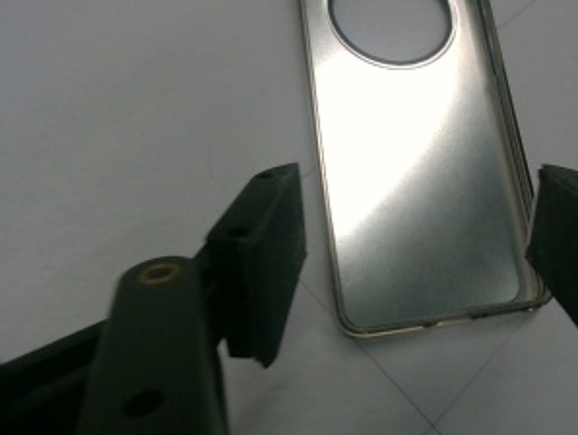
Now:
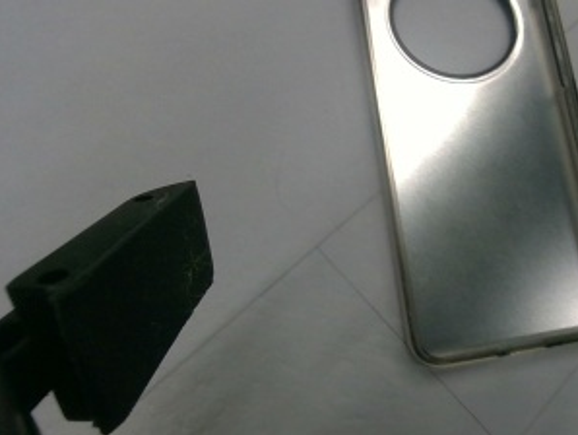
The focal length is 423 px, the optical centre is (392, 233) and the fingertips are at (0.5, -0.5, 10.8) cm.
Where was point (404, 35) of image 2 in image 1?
[344, 25]
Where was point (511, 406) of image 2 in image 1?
[437, 378]
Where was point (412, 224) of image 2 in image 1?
[340, 201]
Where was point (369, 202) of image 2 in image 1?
[303, 179]
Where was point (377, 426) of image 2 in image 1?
[301, 397]
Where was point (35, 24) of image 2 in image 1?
out of view
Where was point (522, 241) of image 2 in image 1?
[453, 219]
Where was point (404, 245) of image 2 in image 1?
[331, 223]
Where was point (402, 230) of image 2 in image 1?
[330, 208]
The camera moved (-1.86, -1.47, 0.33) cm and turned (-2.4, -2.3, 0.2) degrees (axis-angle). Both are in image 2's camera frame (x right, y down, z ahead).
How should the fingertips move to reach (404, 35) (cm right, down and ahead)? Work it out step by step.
In image 1: (344, 25)
Lens distortion: small
With the camera's turn undone = (344, 25) rotated by (2.4, 2.3, -0.2) degrees = (360, 4)
Disparity in x = 360 − 404 = -44 px
Pixels from centre = 360 − 392 = -32 px
Depth = (focal length × move right − pixels from centre × move ahead) ÷ disparity = (423 × (-1.86) − (-32) × 0.33) ÷ (-44) = (-786.78 − (-10.56)) ÷ (-44) = -776.22 ÷ (-44) = 17.6 cm
Right of the camera = (x − centre x) × depth ÷ focal length = (404 − 392) × 17.6 ÷ 423 = 0.5 cm
Down from the camera = (y − centre y) × depth ÷ focal length = (35 − 233) × 17.6 ÷ 423 = -8.2 cm
Offset = (right, down, depth) − fingertips = (0.5, -8.2, 17.6) − (0.5, -0.5, 10.8) = (0.0, -7.7, 6.8) cm
Between the fingers? no
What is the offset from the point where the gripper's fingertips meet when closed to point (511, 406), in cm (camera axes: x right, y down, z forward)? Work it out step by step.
In image 1: (437, 378)
Lens distortion: small
With the camera's turn undone = (437, 378) rotated by (2.4, 2.3, -0.2) degrees = (454, 359)
Disparity in x = 454 − 511 = -57 px
Pixels from centre = 454 − 392 = 62 px
Depth = (focal length × move right − pixels from centre × move ahead) ÷ disparity = (423 × (-1.86) − 62 × 0.33) ÷ (-57) = (-786.78 − 20.46) ÷ (-57) = -807.24 ÷ (-57) = 14.2 cm
Right of the camera = (x − centre x) × depth ÷ focal length = (511 − 392) × 14.2 ÷ 423 = 4.0 cm
Down from the camera = (y − centre y) × depth ÷ focal length = (406 − 233) × 14.2 ÷ 423 = 5.8 cm
Offset = (right, down, depth) − fingertips = (4.0, 5.8, 14.2) − (0.5, -0.5, 10.8) = (3.5, 6.3, 3.4) cm
Between the fingers? no
